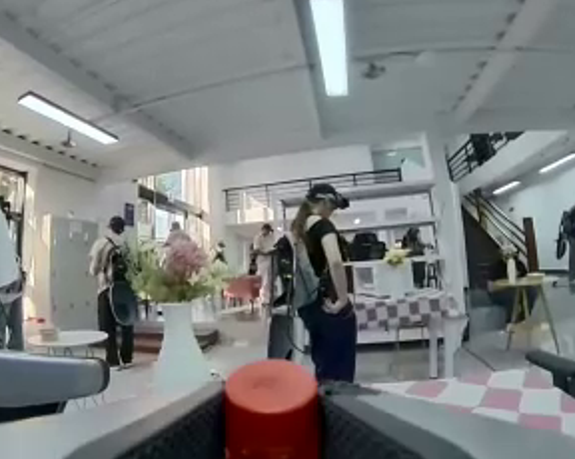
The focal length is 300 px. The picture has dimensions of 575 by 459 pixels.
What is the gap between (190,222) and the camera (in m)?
4.889

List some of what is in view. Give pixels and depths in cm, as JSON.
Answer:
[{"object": "red cap", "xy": [274, 426], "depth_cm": 8.5}]

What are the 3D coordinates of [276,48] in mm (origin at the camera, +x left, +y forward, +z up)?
(83, 2443, 1607)

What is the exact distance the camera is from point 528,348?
8.154 feet

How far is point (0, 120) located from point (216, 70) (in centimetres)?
283.0

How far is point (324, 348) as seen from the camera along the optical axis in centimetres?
157.1

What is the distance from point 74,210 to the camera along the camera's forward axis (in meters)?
4.220

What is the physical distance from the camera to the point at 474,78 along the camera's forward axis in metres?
2.950

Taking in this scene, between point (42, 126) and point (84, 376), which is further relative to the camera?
point (42, 126)

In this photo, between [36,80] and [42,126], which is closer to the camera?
[36,80]

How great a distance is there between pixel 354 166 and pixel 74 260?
482.0 cm

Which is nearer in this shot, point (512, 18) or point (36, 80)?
point (512, 18)

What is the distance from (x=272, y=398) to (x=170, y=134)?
4.197m

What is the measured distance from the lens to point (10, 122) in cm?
279.9

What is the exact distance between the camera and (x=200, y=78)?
2.747 metres

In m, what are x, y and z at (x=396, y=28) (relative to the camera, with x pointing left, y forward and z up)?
(-0.947, 2.239, 1.708)

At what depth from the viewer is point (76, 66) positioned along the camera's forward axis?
218.4cm

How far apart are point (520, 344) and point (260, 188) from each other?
14.668 feet
